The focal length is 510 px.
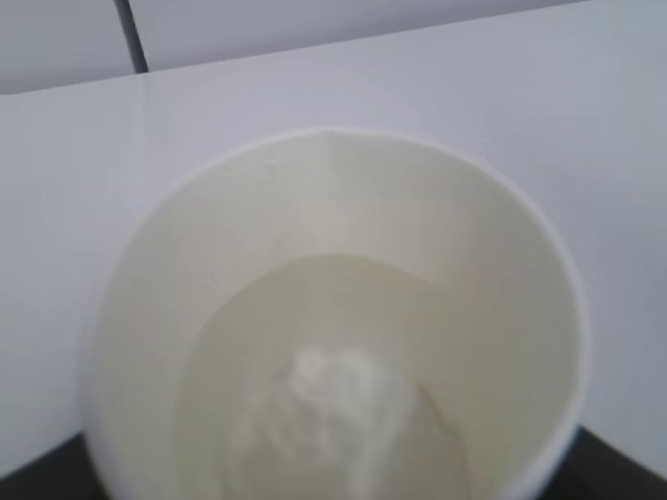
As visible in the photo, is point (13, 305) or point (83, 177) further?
point (83, 177)

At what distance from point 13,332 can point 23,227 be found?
57 millimetres

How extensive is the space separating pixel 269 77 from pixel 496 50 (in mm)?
146

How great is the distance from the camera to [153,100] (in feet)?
0.951

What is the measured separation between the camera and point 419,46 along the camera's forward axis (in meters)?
0.336

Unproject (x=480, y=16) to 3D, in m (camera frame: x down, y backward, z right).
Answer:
(-0.161, -0.384, 0.109)

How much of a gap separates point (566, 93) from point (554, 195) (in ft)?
0.314

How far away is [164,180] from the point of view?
23.6 centimetres

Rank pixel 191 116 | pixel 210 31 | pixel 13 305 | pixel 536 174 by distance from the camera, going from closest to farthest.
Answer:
1. pixel 13 305
2. pixel 536 174
3. pixel 191 116
4. pixel 210 31

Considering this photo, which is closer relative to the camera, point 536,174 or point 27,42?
point 536,174

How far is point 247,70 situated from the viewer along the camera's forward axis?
0.316 metres

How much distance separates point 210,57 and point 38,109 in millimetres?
106

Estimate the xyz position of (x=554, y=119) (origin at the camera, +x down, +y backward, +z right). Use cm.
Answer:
(-5.9, -26.9, 11.5)

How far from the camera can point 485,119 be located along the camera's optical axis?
0.270 m

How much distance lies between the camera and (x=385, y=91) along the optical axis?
0.294 m

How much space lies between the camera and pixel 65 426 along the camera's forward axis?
0.149 meters

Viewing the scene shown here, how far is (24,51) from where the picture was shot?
0.300 meters

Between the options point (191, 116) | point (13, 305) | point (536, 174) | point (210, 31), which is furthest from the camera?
point (210, 31)

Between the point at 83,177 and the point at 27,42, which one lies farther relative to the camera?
the point at 27,42

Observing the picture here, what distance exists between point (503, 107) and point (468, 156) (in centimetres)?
5.5

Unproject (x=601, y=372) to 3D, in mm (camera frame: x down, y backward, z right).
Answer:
(43, -160, 83)

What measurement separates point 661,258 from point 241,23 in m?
0.267

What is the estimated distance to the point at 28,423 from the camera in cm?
15.0
